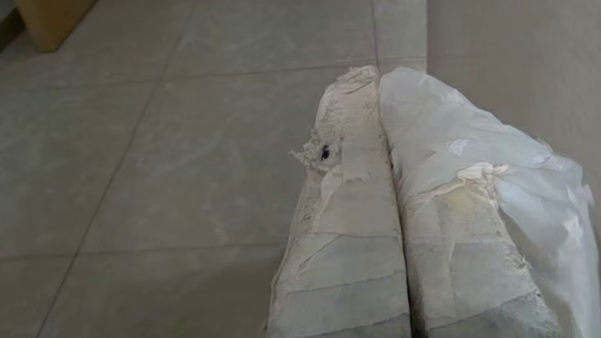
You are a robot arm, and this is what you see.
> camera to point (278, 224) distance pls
Approx. 43.0 inches
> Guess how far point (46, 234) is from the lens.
Approx. 45.8 inches
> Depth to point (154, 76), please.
Approx. 62.1 inches
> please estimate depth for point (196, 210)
Approx. 45.4 inches
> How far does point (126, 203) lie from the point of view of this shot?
Approx. 47.3 inches
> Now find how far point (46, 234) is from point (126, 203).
Approx. 6.4 inches
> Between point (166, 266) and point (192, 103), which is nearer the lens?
Point (166, 266)
